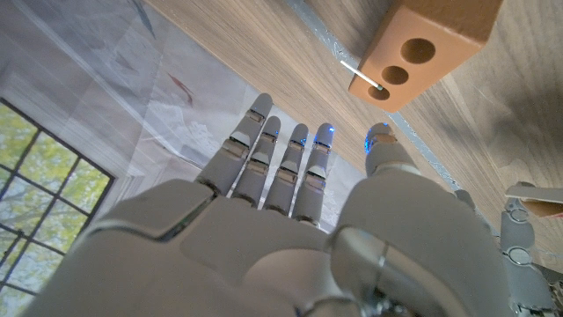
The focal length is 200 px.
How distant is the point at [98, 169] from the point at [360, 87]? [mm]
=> 418
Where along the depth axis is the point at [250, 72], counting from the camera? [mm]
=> 378
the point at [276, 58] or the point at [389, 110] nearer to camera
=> point at [389, 110]
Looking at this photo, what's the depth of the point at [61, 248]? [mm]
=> 325
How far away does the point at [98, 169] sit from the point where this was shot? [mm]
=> 331
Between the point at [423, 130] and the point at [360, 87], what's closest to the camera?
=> point at [360, 87]
